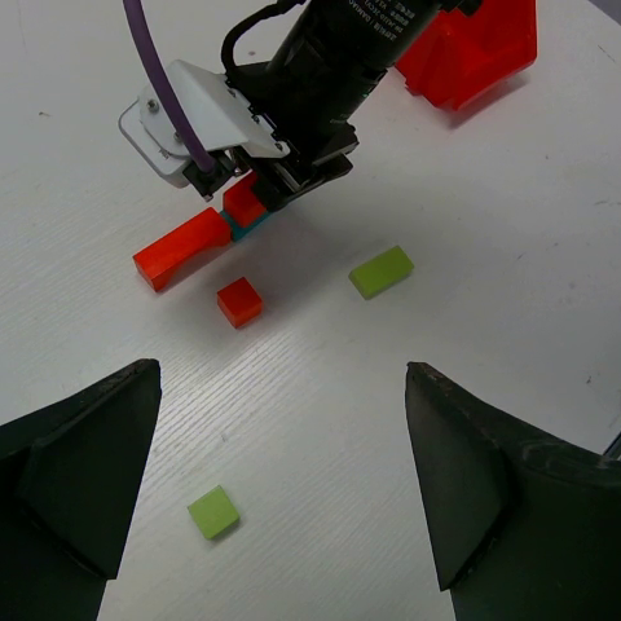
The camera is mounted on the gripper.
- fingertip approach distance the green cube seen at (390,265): 22.2 cm
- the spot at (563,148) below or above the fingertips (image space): above
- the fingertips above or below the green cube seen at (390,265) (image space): below
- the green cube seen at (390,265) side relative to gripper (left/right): right
